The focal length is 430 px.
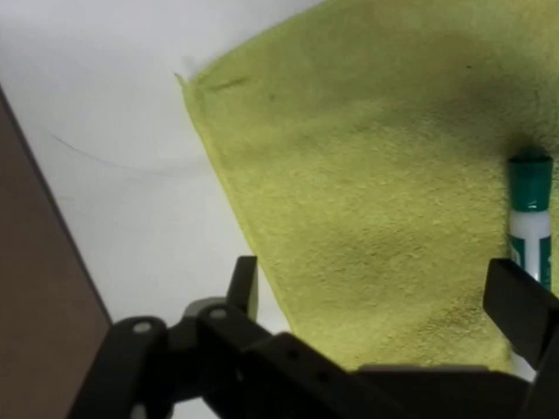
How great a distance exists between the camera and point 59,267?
0.25 meters

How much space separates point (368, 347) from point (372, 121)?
0.425ft

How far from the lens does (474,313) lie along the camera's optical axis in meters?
0.23

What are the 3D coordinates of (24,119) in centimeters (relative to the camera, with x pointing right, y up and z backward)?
(-14.4, 5.1, -24.7)

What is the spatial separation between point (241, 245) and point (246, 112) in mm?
74

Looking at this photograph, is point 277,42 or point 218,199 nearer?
point 277,42

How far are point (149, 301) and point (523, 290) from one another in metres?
0.21

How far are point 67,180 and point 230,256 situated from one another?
0.346 ft

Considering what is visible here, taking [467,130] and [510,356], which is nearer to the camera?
[467,130]

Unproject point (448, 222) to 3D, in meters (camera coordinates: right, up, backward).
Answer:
(0.086, -0.006, -0.214)

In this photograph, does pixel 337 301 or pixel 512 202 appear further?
pixel 337 301

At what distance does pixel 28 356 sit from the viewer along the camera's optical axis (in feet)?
0.70

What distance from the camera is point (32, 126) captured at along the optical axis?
9.74 inches

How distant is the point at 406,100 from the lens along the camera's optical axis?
20.0cm

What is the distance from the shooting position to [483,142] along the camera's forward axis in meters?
0.20

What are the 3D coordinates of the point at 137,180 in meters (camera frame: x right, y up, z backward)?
(-0.080, 0.016, -0.244)

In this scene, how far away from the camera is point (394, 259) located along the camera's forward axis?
0.23 meters

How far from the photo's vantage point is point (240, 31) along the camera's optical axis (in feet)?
0.67

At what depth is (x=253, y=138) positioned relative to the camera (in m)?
0.22

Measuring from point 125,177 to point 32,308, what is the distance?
0.272 ft

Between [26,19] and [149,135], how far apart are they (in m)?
0.09
